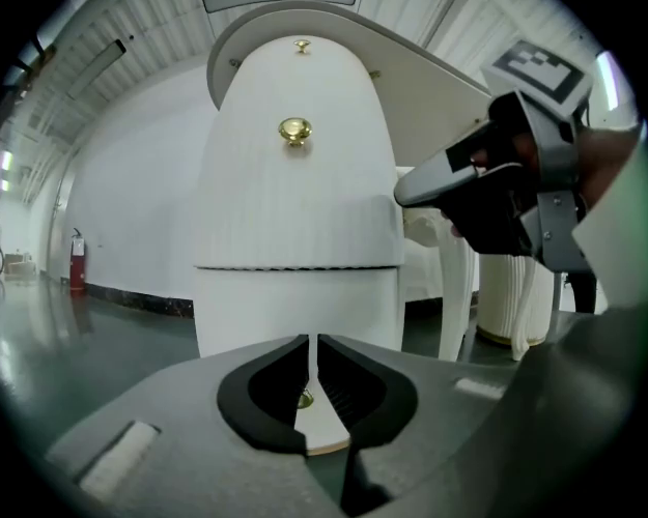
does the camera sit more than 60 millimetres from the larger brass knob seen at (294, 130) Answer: Yep
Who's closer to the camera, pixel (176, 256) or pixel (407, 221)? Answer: Pixel (407, 221)
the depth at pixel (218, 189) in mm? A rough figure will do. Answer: 133 millimetres
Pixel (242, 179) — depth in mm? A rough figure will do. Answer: 125 millimetres
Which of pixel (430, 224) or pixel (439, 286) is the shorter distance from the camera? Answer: Pixel (430, 224)
